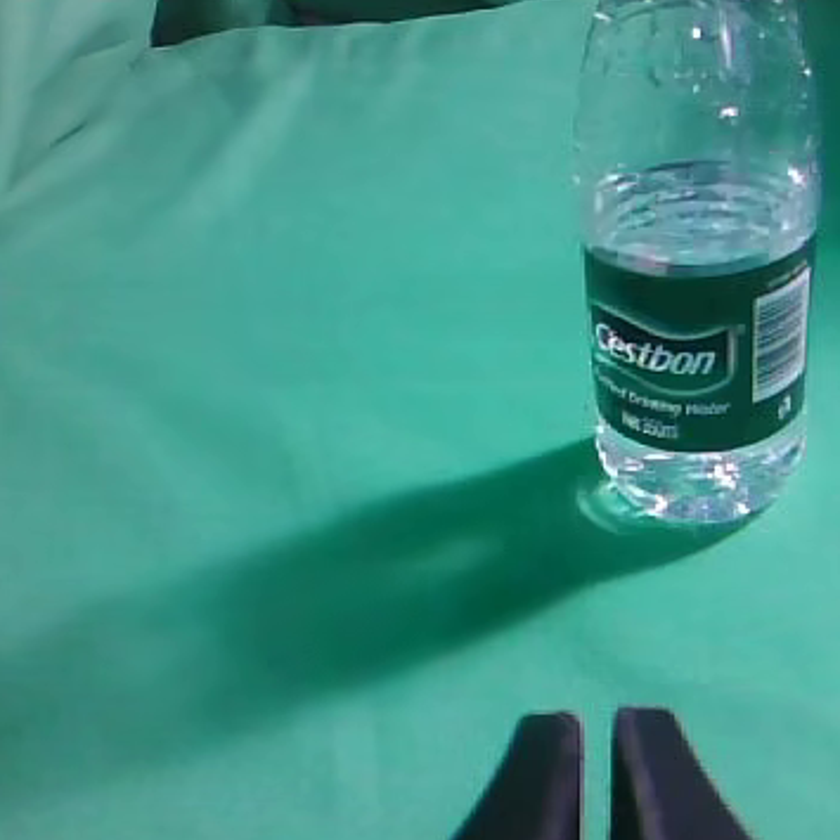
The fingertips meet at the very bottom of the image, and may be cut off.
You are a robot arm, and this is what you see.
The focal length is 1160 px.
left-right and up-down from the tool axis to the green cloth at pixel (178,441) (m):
left by 0.137, down by 0.050
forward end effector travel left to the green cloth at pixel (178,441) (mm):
266
